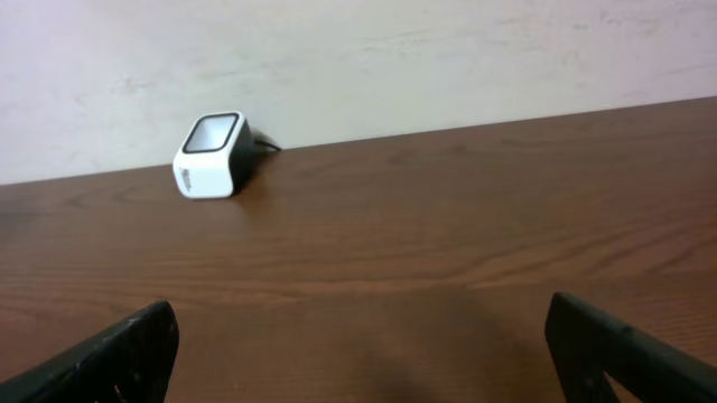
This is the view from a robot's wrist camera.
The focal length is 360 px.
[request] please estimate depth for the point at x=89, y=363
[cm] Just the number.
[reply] 6.6
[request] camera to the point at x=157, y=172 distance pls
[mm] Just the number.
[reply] 619
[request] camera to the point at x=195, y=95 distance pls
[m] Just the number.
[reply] 0.579
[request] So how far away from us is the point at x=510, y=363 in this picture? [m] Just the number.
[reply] 0.246
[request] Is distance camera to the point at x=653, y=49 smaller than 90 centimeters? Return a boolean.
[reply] true
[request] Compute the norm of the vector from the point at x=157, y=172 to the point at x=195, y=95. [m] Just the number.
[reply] 0.152
